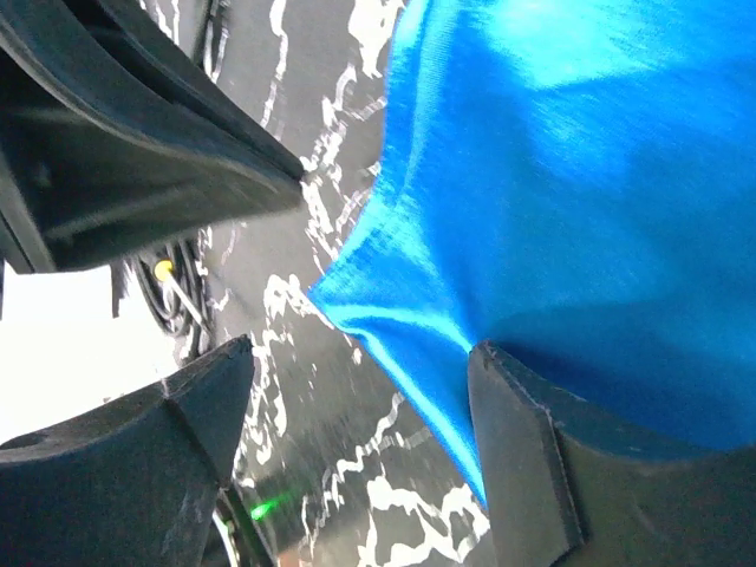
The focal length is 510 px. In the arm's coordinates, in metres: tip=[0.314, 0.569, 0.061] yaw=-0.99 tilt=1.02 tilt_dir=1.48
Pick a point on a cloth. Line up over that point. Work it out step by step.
Cloth: pixel (620, 221)
Spot straight below the gripper: (402, 334)
Error right in the picture ~ 0.059 m
Error up in the picture ~ 0.043 m
Picture right, in the arm's axes = (cos(yaw), sin(yaw)) = (cos(-0.99), sin(-0.99)) = (0.549, -0.836)
Picture up, in the arm's axes = (-sin(yaw), cos(yaw)) = (0.836, 0.549)
Move = error right * picture right + error up * picture up = 0.059 * (0.549, -0.836) + 0.043 * (0.836, 0.549) = (0.068, -0.026) m
Target = tip + move = (0.314, 0.569) + (0.068, -0.026) = (0.382, 0.543) m
Distance to move = sqrt(0.068**2 + (-0.026)**2) = 0.073 m
Lined up before the move (within 0.02 m)? 0.073 >= 0.02, so no
